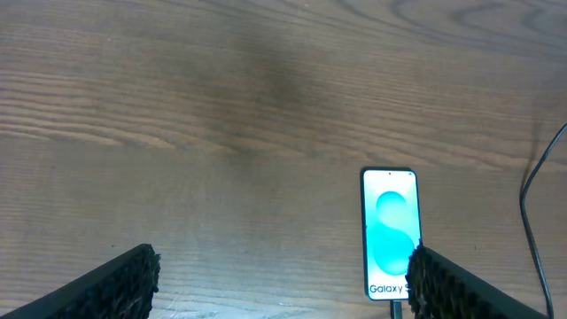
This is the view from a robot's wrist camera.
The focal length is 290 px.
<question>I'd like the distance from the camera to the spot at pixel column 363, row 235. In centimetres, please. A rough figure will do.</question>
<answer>36 cm</answer>
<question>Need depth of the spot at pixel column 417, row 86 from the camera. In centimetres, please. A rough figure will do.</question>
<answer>41 cm</answer>
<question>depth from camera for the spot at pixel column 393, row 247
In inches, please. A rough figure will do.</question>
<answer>14 in</answer>
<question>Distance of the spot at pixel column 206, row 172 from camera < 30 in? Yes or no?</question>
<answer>yes</answer>
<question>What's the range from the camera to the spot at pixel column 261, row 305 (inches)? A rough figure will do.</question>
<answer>13 in</answer>
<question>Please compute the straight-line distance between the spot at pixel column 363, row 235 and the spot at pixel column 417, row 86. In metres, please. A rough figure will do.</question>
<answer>0.23 m</answer>
